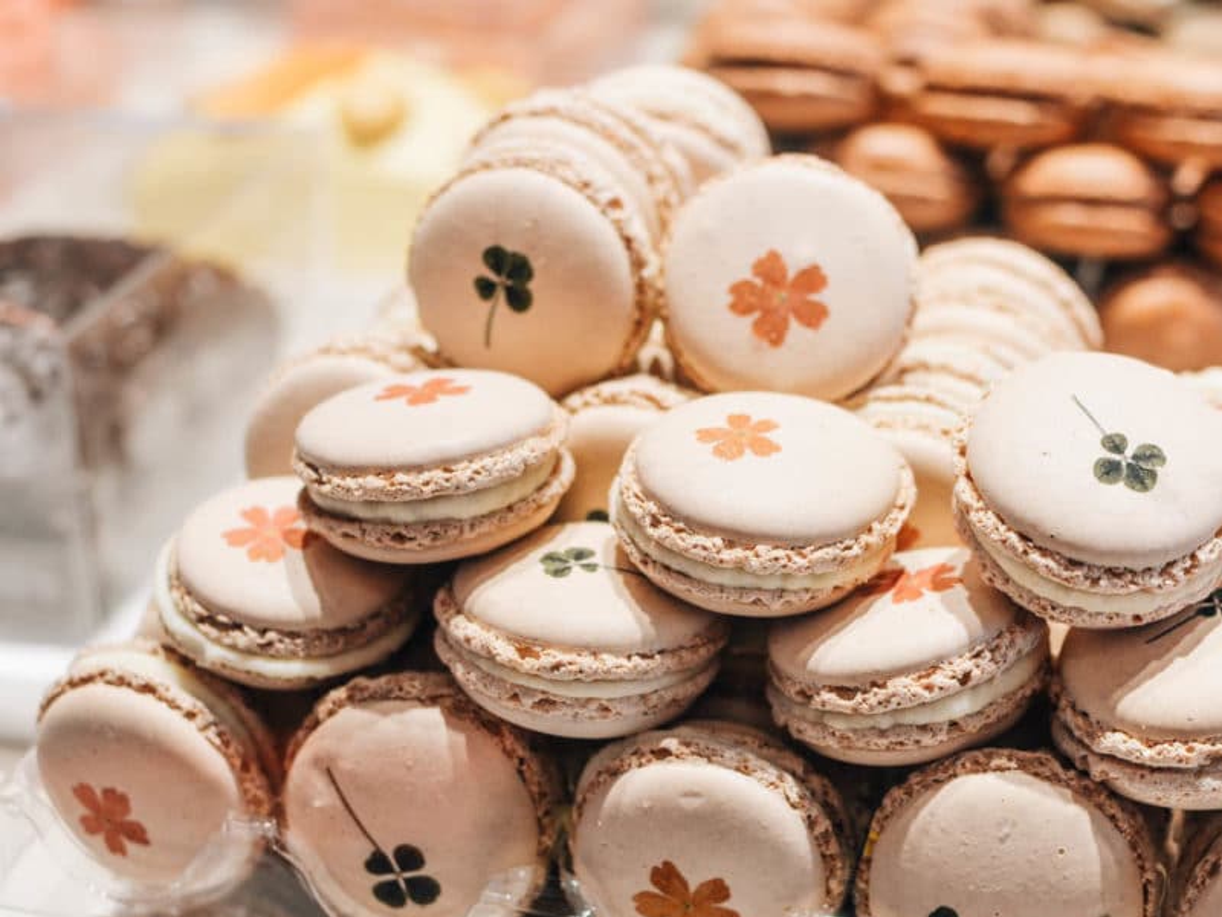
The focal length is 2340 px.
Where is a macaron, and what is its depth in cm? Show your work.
Pixel: (761, 503)
Endpoints: (613, 503), (911, 503)
Apparent size = 911 - 613 = 298 px
True size ≈ 4.5 cm
Distance from the camera = focal length · true size / apparent size = 2340 · 4.5 / 298 = 35.3 cm
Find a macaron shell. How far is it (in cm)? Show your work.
Pixel: (787, 281)
Endpoints: (668, 298), (915, 263)
Apparent size = √((915 - 668)² + (298 - 263)²) = 249 px
True size ≈ 4.3 cm
Distance from the camera = focal length · true size / apparent size = 2340 · 4.3 / 249 = 40.4 cm
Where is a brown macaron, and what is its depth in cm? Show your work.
Pixel: (1089, 204)
Endpoints: (1004, 193), (1166, 213)
Apparent size = √((1166 - 1004)² + (213 - 193)²) = 163 px
True size ≈ 4.1 cm
Distance from the camera = focal length · true size / apparent size = 2340 · 4.1 / 163 = 58.9 cm
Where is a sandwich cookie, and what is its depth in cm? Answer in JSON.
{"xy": [1100, 491], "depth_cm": 34.6}
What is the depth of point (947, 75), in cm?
60.2
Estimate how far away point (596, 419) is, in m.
0.394
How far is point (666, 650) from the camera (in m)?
0.360
